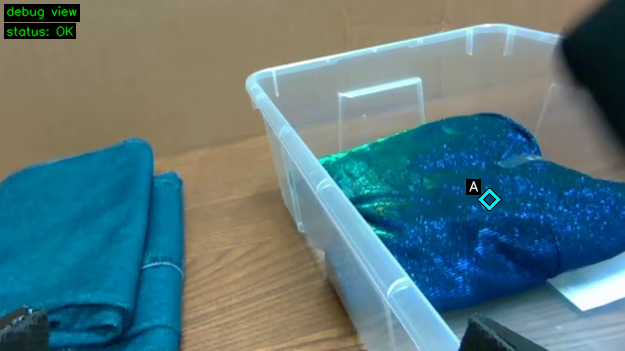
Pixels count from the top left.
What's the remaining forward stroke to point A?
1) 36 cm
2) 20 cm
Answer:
2)
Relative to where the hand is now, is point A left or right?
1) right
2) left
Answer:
1)
